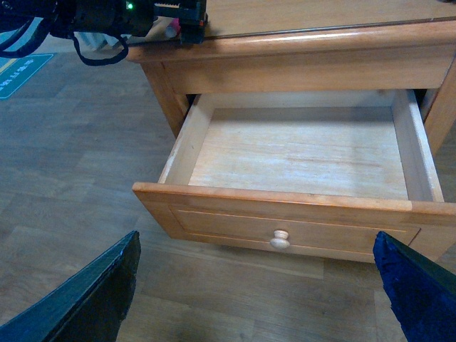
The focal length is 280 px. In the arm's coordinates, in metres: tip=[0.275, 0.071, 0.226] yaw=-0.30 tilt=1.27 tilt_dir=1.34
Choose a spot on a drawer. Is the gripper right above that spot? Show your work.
Drawer: at (285, 206)
Where the gripper would land: below the image
Error right in the image ≈ 0.019 m
Error up in the image ≈ 0.134 m
Image right, in the arm's axes = (cos(yaw), sin(yaw)) = (cos(-0.30), sin(-0.30)) = (0.955, -0.296)
Image up, in the arm's axes = (-sin(yaw), cos(yaw)) = (0.296, 0.955)
Move = error right × image right + error up × image up = 0.019 × (0.955, -0.296) + 0.134 × (0.296, 0.955) = (0.058, 0.122) m
New position = tip + move = (0.275, 0.071) + (0.058, 0.122) = (0.333, 0.193) m
Length of the move = √(0.058² + 0.122²) = 0.135 m
Lined up (within 0.02 m)? 0.135 ≥ 0.02, so no
